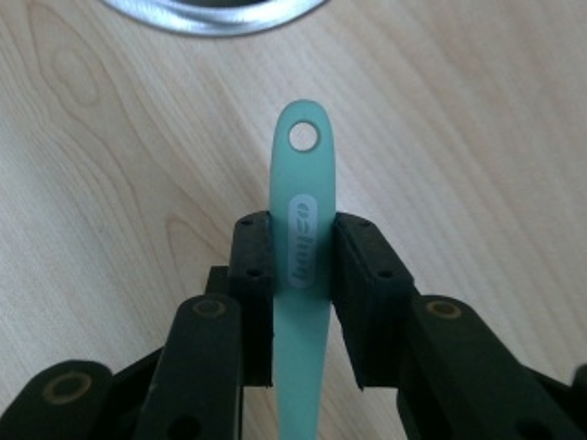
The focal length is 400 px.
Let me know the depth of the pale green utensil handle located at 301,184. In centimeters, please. about 9.8 cm
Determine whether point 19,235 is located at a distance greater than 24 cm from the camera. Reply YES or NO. NO
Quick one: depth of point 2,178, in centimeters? about 14.7 cm
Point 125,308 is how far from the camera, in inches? about 6.1 in
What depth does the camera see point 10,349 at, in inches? about 5.9 in
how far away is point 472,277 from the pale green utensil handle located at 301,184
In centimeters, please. about 11.0 cm
